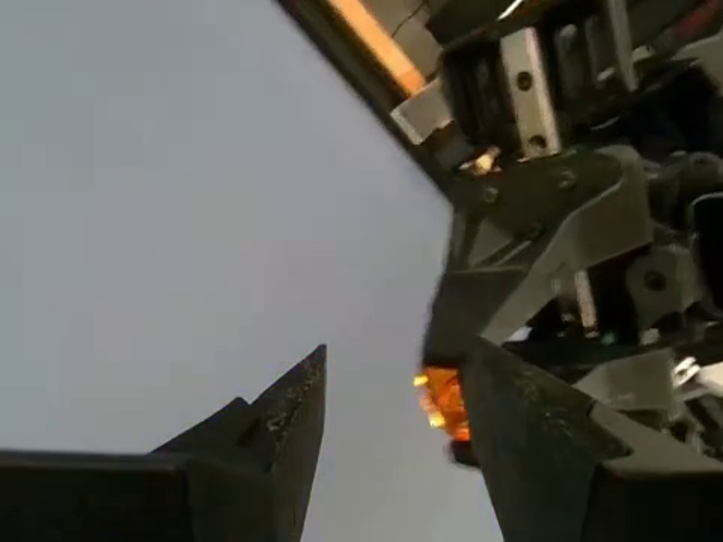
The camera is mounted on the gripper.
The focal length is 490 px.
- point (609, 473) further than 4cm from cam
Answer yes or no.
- Yes.
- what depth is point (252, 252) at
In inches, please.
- 14.8in.
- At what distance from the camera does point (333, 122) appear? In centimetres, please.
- 52.5cm.
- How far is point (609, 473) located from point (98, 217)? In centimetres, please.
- 32.9cm.
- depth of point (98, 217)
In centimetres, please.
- 31.1cm.
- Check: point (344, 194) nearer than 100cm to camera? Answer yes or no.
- Yes.
